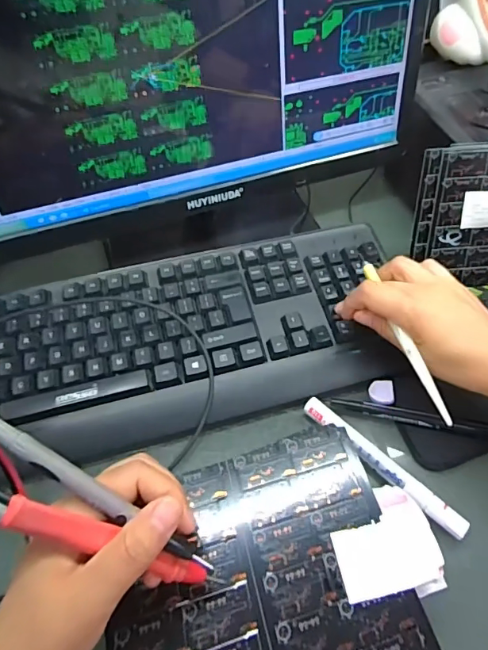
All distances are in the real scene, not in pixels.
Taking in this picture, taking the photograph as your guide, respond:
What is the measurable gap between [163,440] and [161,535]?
15.1 centimetres

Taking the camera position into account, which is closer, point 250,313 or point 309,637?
point 309,637

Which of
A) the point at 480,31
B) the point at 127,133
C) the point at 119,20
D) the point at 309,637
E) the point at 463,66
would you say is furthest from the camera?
the point at 463,66

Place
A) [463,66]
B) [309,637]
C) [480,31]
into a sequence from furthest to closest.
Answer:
[463,66], [480,31], [309,637]

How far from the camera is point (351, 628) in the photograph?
0.276m

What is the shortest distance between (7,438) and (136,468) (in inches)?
2.58

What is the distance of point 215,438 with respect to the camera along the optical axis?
0.403 m

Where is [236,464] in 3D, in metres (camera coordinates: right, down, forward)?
(-0.004, 0.092, 0.332)

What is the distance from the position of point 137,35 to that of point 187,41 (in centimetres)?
3.8

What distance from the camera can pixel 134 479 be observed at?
0.263 meters

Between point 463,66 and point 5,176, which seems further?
point 5,176

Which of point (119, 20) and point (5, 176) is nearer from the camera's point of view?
point (119, 20)

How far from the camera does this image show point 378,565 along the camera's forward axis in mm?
292

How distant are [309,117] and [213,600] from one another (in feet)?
1.269

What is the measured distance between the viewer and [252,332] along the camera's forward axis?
41.7cm

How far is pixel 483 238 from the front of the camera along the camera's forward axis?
0.446 m

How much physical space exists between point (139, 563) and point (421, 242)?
0.364 meters

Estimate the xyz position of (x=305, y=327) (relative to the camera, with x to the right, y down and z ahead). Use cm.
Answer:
(5.5, 0.1, 42.0)

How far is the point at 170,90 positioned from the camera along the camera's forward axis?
14.67 inches

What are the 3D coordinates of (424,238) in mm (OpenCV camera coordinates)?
(178, -86, 448)

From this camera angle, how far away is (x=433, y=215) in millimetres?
430

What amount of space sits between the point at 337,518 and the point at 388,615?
5.5cm

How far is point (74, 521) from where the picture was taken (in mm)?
240
